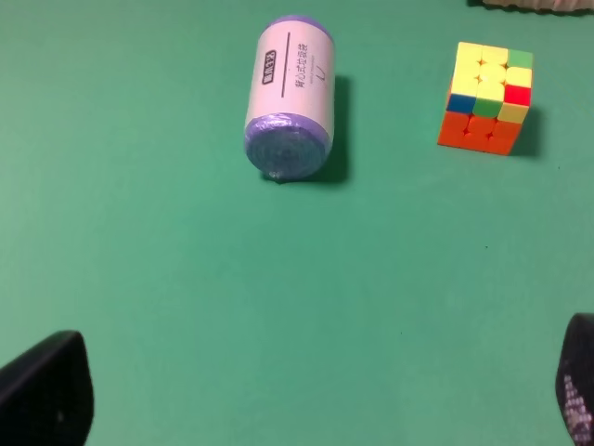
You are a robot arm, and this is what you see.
Point [561, 72] appears at a camera distance of 18.8 in.
In terms of distance to the camera, between point [120, 32] and point [6, 231] the larger belongs to point [120, 32].
In the real scene, point [120, 32] and point [200, 64] are separated by 3.4 in, point to point.
Point [497, 282] is at a depth of 15.1 in.
Seen from the camera, point [200, 64] lies further off than point [101, 205] by about 2.8 in.
The distance between the lens and point [461, 142] is 17.1 in.
